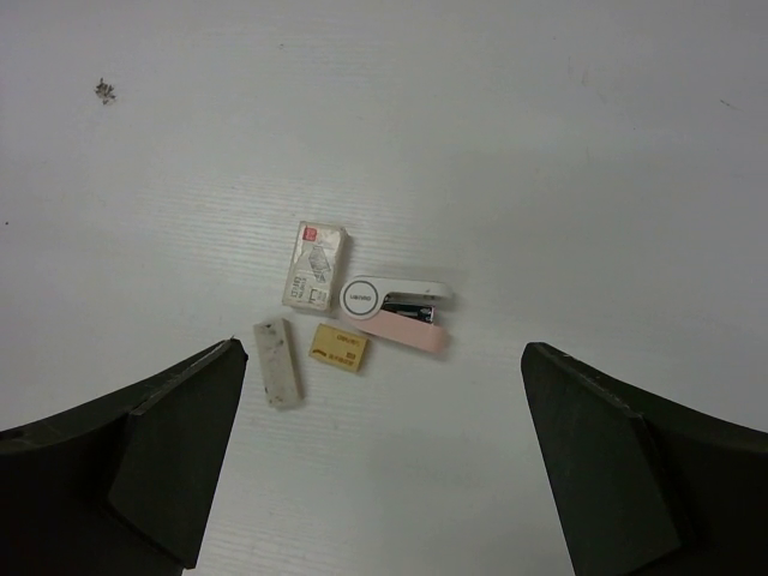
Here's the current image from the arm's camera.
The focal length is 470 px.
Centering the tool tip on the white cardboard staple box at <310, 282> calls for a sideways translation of 4.4cm to the left.
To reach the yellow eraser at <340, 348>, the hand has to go left.
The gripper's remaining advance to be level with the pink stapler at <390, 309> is 9.2cm.
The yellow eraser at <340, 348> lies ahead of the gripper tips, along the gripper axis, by 7.9cm.
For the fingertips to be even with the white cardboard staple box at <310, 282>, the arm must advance 11.3cm.
